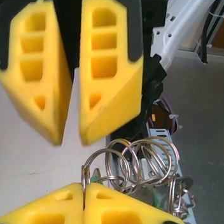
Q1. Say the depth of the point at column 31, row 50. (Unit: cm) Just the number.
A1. 10.9

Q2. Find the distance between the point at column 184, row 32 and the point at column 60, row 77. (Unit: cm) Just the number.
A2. 34.2

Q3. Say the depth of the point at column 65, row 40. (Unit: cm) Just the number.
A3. 14.8

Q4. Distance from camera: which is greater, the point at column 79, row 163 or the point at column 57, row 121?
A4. point at column 79, row 163

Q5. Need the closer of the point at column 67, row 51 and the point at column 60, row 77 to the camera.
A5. point at column 60, row 77

